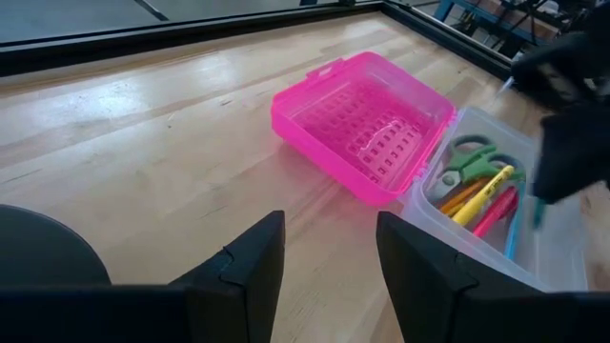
Moving the green-handled scissors near <469, 167> the least distance sideways to touch a side border, which border, left or right, would it touch?

right

With the gripper at the image centre, which of its sides is less likely to bump the pink pen near <505, 204>, left or right?

left

